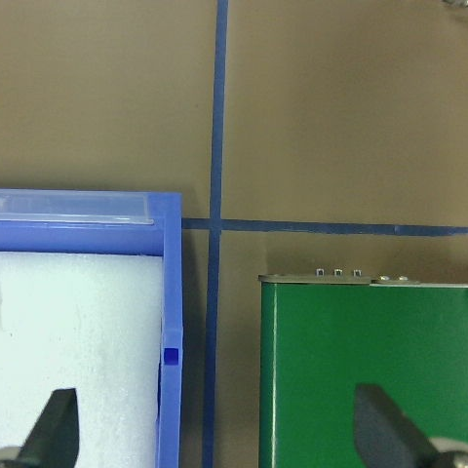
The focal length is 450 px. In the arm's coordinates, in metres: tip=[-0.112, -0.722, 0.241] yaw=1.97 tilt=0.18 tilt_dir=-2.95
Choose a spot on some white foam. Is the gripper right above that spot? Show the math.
White foam: pixel (45, 322)
Where the gripper would land: (183, 318)
Offset right in the image ≈ -0.115 m
Offset up in the image ≈ 0.003 m
Image right, in the arm's axes = (cos(yaw), sin(yaw)) = (cos(1.97), sin(1.97)) = (-0.389, 0.921)
Image up, in the arm's axes = (-sin(yaw), cos(yaw)) = (-0.921, -0.389)
Move = offset right × image right + offset up × image up = -0.115 × (-0.389, 0.921) + 0.003 × (-0.921, -0.389) = (0.042, -0.107) m
New position = tip + move = (-0.112, -0.722) + (0.042, -0.107) = (-0.070, -0.829) m
Length of the move = √(0.042² + (-0.107)²) = 0.115 m
Lined up (within 0.02 m)? 0.115 ≥ 0.02, so no
